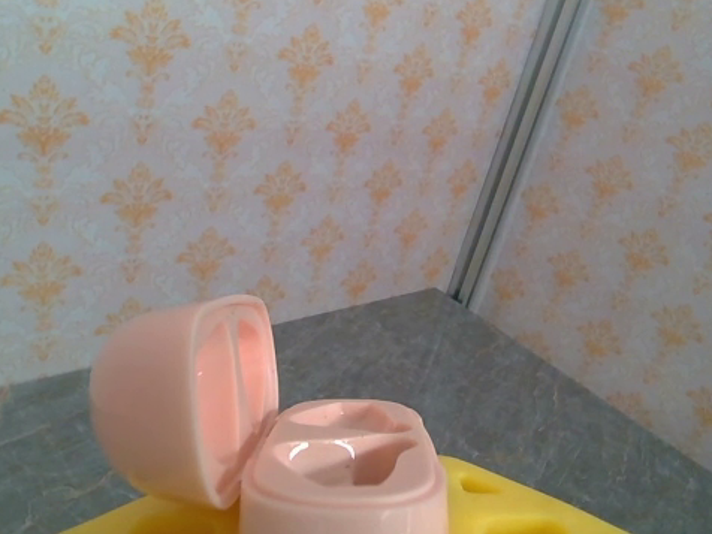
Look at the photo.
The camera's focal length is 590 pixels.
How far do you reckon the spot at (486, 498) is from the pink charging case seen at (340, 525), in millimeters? approx 27 mm
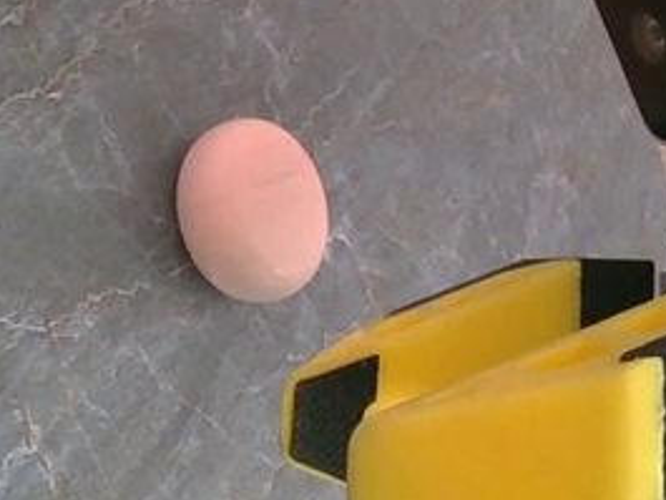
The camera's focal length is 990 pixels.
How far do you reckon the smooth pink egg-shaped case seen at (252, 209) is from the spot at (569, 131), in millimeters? approx 278 mm
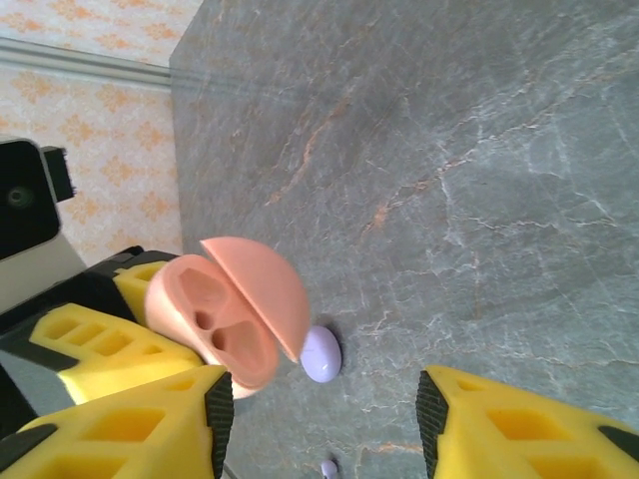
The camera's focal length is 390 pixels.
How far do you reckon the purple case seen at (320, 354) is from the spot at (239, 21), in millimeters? approx 398 mm
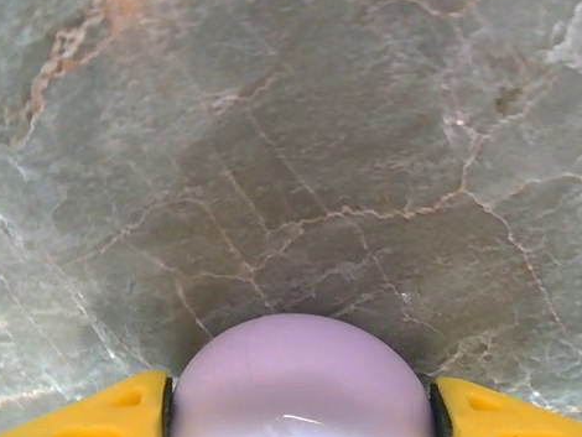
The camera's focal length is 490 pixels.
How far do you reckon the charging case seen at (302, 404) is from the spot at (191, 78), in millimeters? approx 55 mm
